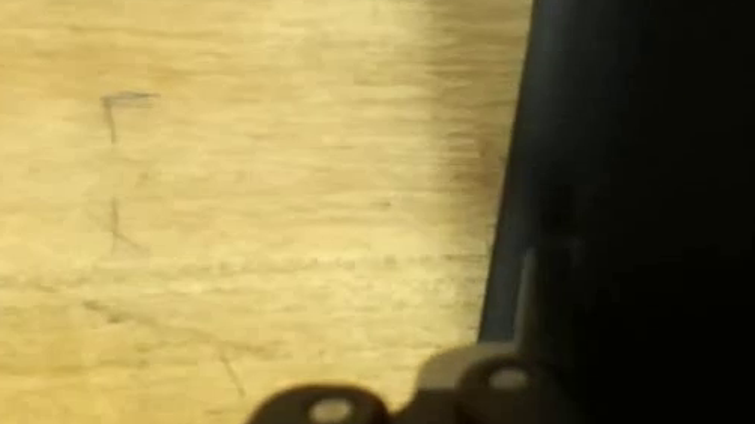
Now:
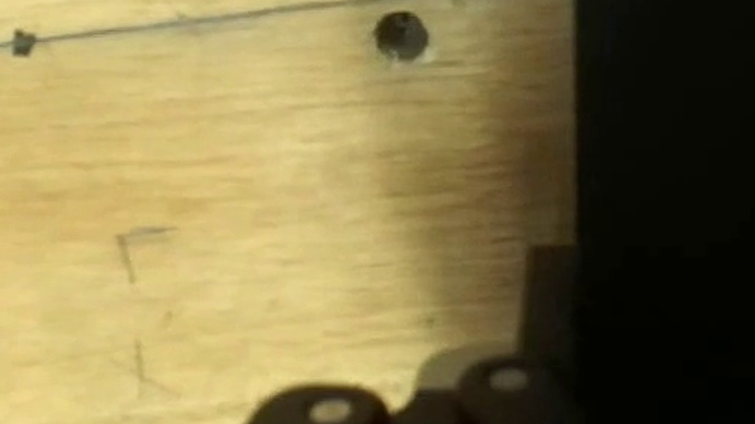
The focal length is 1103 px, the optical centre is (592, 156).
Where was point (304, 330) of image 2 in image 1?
[269, 202]
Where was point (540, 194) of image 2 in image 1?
[497, 95]
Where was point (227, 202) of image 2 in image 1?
[208, 75]
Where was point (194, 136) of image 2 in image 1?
[182, 9]
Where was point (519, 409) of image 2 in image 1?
on the gripper
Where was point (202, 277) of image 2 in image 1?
[179, 143]
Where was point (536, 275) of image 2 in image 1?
on the gripper
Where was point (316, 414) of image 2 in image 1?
on the gripper
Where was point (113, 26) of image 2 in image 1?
out of view
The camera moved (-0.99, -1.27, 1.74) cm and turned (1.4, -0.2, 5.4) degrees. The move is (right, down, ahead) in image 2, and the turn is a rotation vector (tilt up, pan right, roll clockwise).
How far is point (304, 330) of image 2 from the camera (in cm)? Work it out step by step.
In image 1: (269, 202)
Lens distortion: small
With the camera's turn undone = (269, 202) rotated by (-1.4, 0.2, -5.4) degrees = (280, 259)
Shift in y = 259 − 330 = -71 px
Pixels from centre = 259 − 156 = 103 px
Depth = (focal length × move down − pixels from centre × move ahead) ÷ shift = (1103 × (-1.27) − 103 × 1.74) ÷ (-71) = (-1400.81 − 179.22) ÷ (-71) = -1580.03 ÷ (-71) = 22.3 cm
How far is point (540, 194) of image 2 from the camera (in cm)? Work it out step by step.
In image 1: (497, 95)
Lens distortion: small
With the camera's turn undone = (497, 95) rotated by (-1.4, 0.2, -5.4) degrees = (497, 131)
Shift in y = 131 − 194 = -63 px
Pixels from centre = 131 − 156 = -25 px
Depth = (focal length × move down − pixels from centre × move ahead) ÷ shift = (1103 × (-1.27) − (-25) × 1.74) ÷ (-63) = (-1400.81 − (-43.5)) ÷ (-63) = -1357.31 ÷ (-63) = 21.5 cm
